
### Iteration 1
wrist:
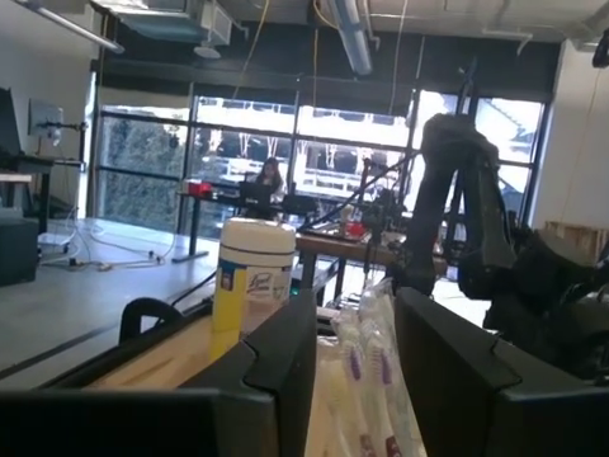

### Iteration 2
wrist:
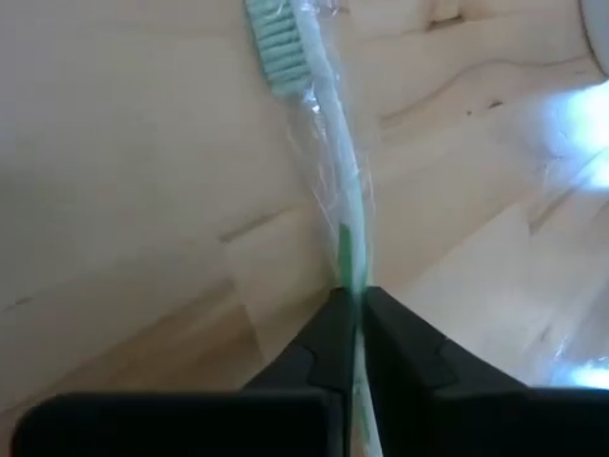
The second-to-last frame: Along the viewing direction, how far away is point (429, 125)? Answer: 0.63m.
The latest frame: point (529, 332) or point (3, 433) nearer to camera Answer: Point (3, 433).
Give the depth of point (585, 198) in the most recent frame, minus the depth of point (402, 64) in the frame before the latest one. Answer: -4.31m.
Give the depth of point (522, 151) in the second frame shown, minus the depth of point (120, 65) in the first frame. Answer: -5.05m.
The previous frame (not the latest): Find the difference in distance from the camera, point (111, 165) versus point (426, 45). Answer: 0.76m.
